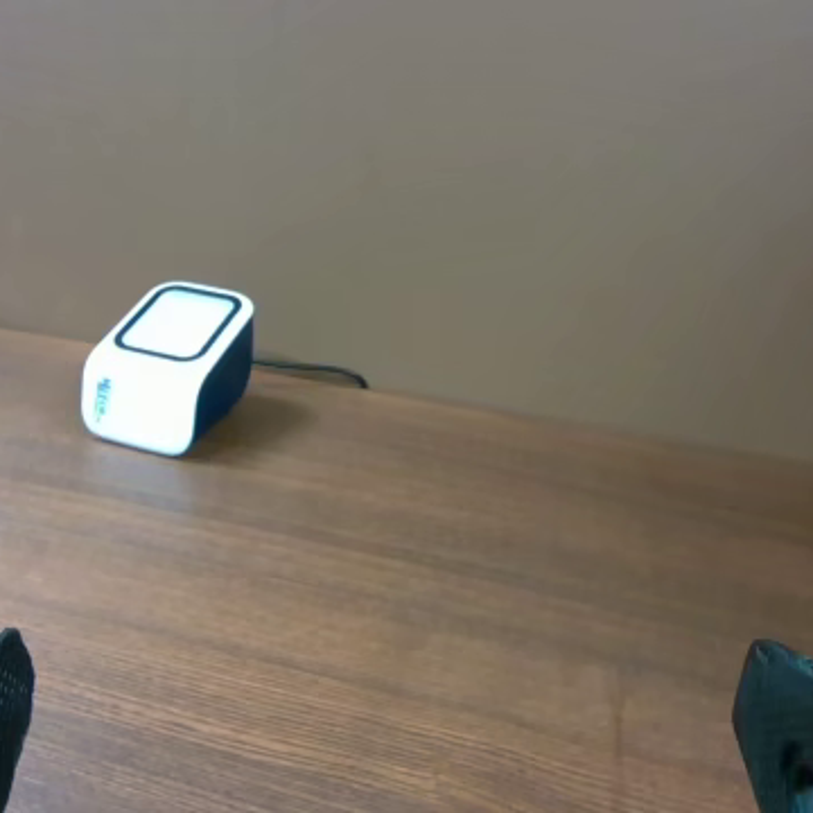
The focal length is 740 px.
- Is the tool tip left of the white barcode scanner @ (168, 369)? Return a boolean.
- false
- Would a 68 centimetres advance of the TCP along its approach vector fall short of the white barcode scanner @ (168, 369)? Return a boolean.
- false
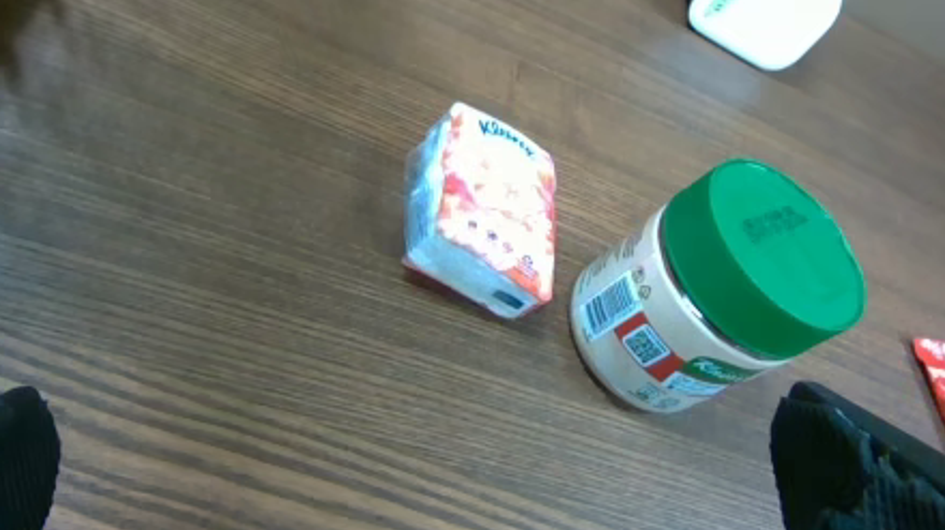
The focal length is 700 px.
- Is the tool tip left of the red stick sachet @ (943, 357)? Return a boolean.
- true
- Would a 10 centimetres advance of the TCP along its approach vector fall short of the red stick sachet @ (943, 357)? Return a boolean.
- true
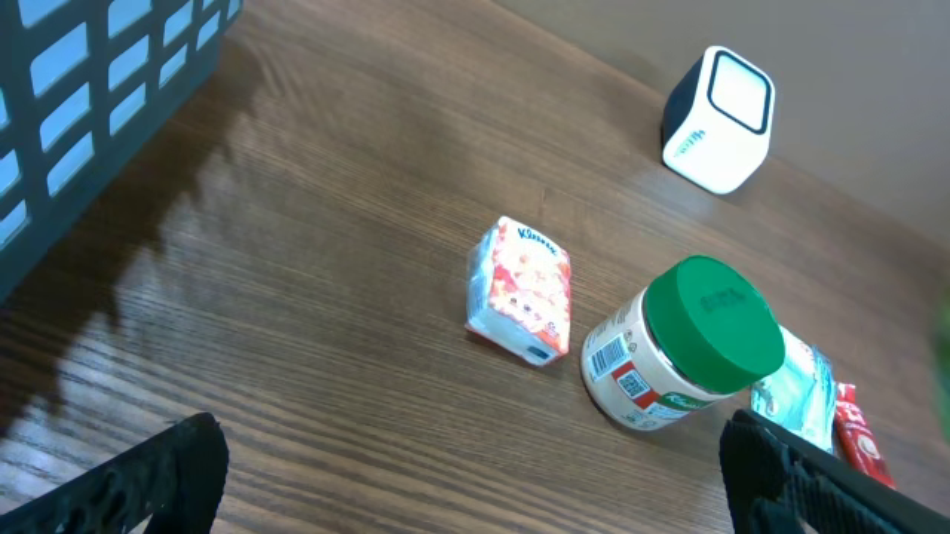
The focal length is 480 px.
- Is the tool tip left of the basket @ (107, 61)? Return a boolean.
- false
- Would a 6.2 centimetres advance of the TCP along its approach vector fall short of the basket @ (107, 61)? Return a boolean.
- true
